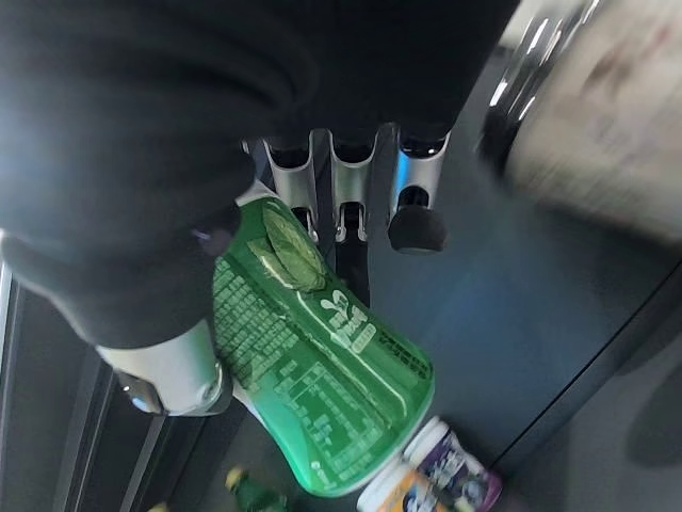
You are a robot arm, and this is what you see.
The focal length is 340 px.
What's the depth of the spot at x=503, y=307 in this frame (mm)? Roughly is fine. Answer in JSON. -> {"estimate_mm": 357}
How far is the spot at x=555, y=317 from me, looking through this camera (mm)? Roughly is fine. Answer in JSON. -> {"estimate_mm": 329}
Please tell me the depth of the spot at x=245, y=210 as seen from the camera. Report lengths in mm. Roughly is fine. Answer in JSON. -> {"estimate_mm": 115}
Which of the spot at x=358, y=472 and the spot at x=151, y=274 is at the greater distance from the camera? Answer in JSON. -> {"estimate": "spot at x=358, y=472"}
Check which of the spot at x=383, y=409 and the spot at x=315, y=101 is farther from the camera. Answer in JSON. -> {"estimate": "spot at x=383, y=409"}
